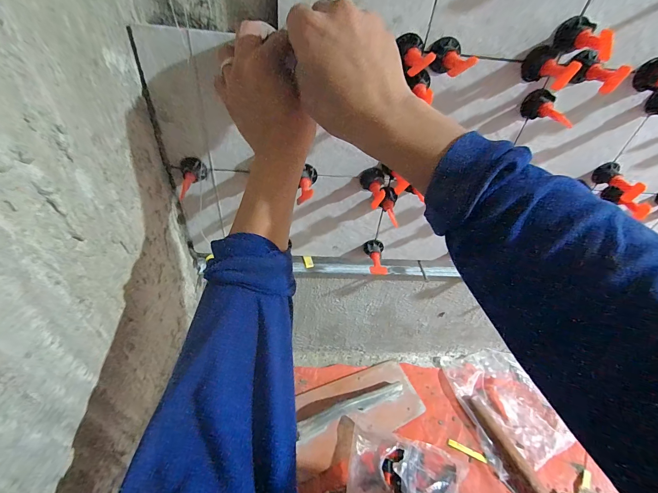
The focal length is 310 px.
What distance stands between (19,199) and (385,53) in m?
0.249

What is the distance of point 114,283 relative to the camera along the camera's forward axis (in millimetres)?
283

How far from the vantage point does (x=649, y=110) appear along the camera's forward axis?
0.375 m

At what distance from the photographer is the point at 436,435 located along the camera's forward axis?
0.671 m

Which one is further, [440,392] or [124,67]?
[440,392]

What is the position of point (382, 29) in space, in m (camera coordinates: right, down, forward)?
(0.038, -0.152, 0.215)

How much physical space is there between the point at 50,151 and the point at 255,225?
142mm

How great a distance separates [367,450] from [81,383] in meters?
0.549

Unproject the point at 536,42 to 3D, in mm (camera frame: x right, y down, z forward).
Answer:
(216, -212, 319)

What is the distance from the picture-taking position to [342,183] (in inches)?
16.42

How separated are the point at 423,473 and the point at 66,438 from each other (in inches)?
23.23

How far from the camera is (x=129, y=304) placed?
30.8cm

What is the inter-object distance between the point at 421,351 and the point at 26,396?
75.0 centimetres

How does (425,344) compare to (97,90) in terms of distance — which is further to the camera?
(425,344)

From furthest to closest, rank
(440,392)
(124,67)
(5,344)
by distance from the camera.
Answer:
(440,392) → (124,67) → (5,344)

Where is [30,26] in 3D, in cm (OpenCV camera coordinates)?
(-18.1, -13.3, 18.6)

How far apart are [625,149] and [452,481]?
62.1 cm

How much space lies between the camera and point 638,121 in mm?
382

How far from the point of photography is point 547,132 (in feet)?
1.276

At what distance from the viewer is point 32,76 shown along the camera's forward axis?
7.39 inches

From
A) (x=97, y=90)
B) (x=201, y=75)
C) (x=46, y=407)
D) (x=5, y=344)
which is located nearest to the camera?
(x=5, y=344)

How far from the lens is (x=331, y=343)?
0.754m

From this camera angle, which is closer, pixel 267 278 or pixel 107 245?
pixel 267 278
